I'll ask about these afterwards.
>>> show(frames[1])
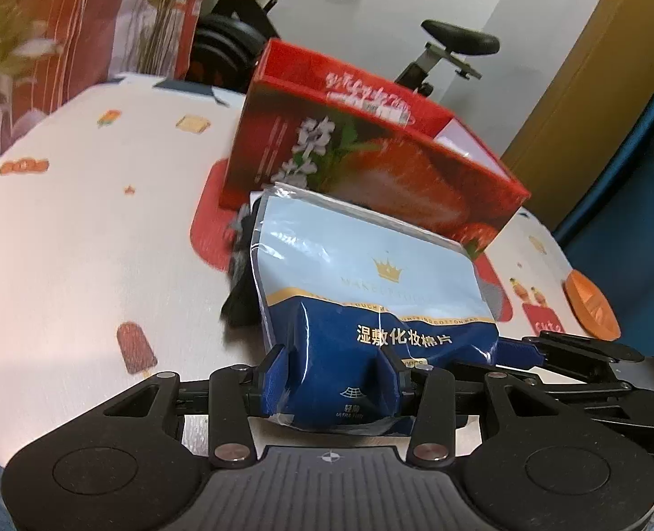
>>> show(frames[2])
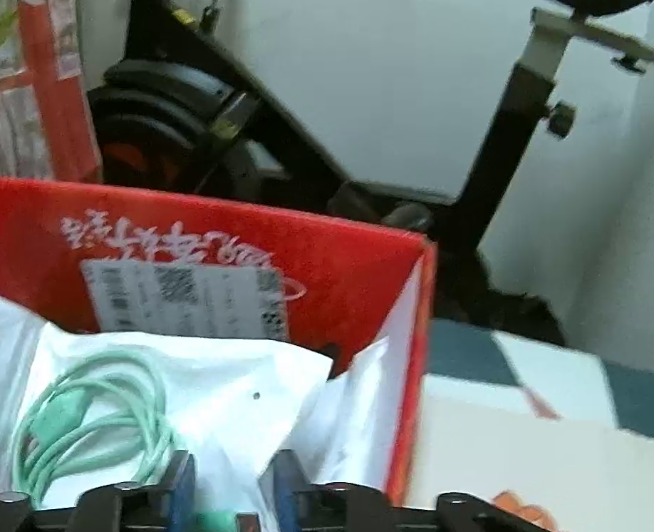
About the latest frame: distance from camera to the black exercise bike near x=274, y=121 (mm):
827
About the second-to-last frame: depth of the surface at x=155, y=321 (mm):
203
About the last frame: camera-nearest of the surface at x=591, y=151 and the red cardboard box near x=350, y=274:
red cardboard box near x=350, y=274
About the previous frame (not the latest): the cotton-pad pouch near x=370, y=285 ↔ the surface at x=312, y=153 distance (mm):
142
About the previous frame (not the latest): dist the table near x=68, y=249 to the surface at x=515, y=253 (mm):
607
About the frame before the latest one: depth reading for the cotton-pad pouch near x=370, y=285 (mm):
186
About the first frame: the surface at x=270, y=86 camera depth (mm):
228
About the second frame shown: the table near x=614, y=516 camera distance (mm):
272
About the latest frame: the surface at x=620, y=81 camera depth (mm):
878
